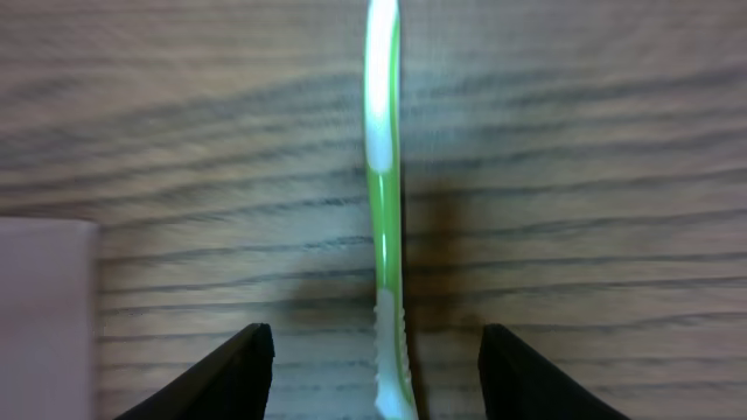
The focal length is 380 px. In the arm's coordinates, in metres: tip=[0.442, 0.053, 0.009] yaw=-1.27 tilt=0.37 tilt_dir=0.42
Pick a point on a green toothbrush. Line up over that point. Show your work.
Green toothbrush: pixel (395, 400)
Spot straight below the gripper: (372, 321)
Error right in the image ≈ 0.007 m
Error up in the image ≈ -0.023 m
Image right, in the arm's axes = (cos(yaw), sin(yaw)) = (cos(-1.27), sin(-1.27)) = (0.296, -0.955)
Image up, in the arm's axes = (-sin(yaw), cos(yaw)) = (0.955, 0.296)
Move = error right × image right + error up × image up = 0.007 × (0.296, -0.955) + (-0.023) × (0.955, 0.296) = (-0.020, -0.013) m
New position = tip + move = (0.442, 0.053) + (-0.020, -0.013) = (0.422, 0.040) m
Length of the move = √((-0.020)² + (-0.013)²) = 0.024 m
Lined up before the move (within 0.02 m)? 0.024 ≥ 0.02, so no
